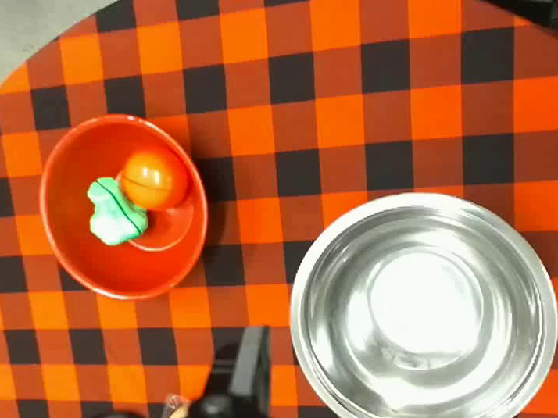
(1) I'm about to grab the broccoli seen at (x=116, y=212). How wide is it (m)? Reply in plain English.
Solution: It measures about 0.056 metres.
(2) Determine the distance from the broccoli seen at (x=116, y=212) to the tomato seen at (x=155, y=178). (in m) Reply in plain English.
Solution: It's about 0.048 metres.
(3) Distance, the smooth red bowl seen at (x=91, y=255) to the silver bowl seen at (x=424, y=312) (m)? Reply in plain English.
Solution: I'd say 0.308 metres.
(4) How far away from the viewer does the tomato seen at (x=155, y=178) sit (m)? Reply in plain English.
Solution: I'd say 0.497 metres.
